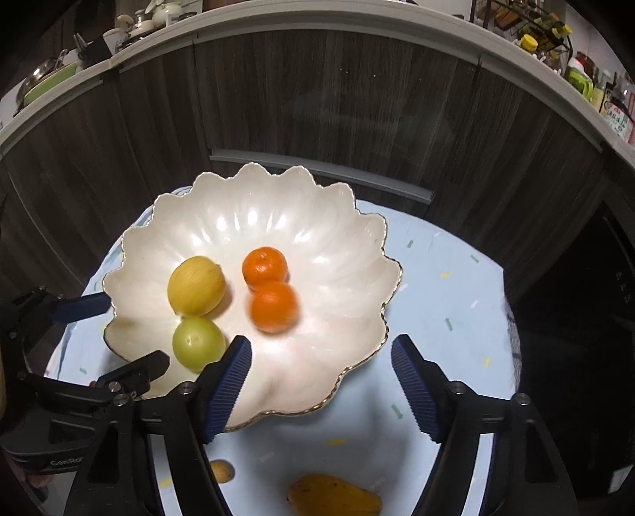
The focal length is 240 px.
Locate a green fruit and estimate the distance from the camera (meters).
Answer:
(197, 342), 0.171 meters

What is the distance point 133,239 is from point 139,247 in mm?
13

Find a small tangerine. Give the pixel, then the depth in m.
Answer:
(265, 265), 0.227 m

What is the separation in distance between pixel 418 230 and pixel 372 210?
2.89 inches

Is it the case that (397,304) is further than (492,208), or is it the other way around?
(492,208)

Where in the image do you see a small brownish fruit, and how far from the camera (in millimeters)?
(221, 470), 135 millimeters

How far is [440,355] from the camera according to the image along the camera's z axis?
0.221m

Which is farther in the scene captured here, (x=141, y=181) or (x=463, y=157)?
(x=141, y=181)

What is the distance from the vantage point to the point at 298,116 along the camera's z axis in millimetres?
439

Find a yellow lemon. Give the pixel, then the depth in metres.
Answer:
(195,285), 0.191 metres

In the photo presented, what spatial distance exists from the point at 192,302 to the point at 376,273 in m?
0.165

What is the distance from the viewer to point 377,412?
189 mm

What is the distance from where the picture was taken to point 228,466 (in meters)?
0.145

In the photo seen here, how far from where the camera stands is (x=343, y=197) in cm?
26.2

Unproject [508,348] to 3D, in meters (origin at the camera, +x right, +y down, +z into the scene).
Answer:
(0.219, 0.088, 0.213)

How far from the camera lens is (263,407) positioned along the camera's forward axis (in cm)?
14.9

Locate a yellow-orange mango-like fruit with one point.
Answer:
(335,496)

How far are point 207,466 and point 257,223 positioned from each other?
28.1cm

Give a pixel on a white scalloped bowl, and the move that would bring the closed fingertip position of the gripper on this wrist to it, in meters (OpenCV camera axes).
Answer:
(341,254), offset (0.021, -0.057, 0.132)

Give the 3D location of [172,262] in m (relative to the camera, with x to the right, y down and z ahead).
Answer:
(-0.174, -0.012, 0.251)

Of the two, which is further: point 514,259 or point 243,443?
point 514,259

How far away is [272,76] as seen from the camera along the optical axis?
1.219 feet

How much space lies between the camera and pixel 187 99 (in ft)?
1.430
